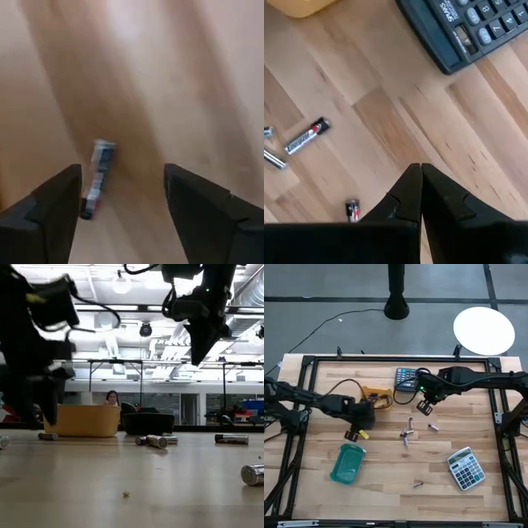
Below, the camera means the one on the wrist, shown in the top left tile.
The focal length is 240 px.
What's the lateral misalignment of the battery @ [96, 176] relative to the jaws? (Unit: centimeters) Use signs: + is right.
-1.5
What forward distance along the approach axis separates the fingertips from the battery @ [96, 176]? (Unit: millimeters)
18
